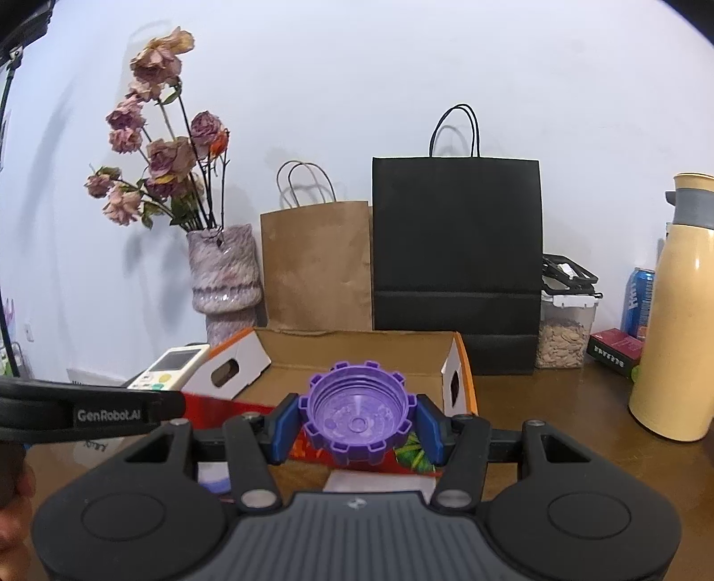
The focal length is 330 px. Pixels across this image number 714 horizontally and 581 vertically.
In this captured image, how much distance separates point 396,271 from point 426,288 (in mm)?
50

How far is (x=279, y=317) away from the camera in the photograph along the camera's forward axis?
60.5 cm

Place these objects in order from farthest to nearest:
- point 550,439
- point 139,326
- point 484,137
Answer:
1. point 139,326
2. point 484,137
3. point 550,439

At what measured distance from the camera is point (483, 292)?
18.25 inches

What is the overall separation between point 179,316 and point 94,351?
48.1cm

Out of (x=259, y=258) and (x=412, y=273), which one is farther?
(x=259, y=258)

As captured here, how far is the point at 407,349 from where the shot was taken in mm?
493

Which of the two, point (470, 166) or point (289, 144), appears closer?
point (470, 166)

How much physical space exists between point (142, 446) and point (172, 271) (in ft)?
2.453

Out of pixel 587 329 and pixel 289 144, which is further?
pixel 289 144

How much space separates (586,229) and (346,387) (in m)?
0.597

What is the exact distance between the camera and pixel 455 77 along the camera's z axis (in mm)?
467

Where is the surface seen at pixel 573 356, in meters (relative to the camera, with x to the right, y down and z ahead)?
(0.361, 0.057, 0.470)

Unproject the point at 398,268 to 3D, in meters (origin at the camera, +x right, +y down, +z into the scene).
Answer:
(0.060, -0.079, 0.483)

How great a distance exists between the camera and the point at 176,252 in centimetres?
67.7

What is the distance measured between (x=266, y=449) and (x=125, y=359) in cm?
99.0

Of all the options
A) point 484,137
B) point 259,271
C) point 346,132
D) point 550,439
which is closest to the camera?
point 550,439

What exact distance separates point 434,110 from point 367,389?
0.553 m

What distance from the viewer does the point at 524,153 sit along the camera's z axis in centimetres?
48.8

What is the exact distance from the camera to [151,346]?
77.4 cm

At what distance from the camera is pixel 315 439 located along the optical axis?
124 millimetres

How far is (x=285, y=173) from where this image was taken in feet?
1.909

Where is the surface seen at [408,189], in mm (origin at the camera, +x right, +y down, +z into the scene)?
(73, -195, 455)
